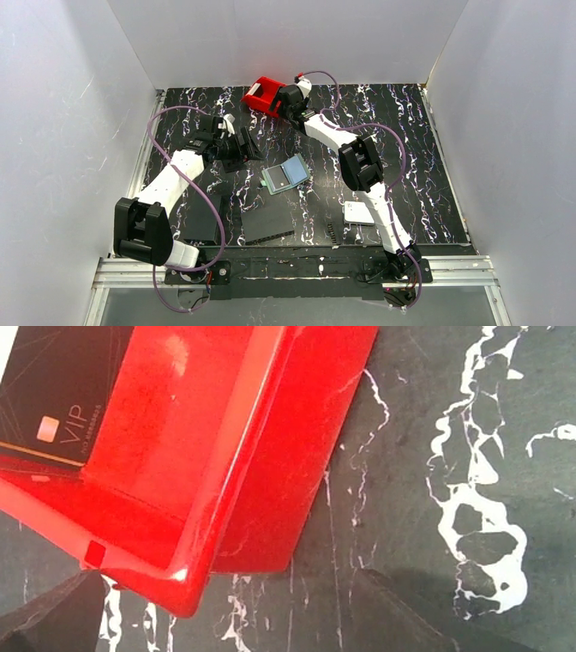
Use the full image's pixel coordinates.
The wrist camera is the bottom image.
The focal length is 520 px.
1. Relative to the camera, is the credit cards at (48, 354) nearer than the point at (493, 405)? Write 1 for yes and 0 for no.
0
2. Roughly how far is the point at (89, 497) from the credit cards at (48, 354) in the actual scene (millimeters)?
69
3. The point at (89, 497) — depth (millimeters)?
201
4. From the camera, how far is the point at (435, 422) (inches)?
7.5
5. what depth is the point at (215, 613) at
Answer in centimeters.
21.4
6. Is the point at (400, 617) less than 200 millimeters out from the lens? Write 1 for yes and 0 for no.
1
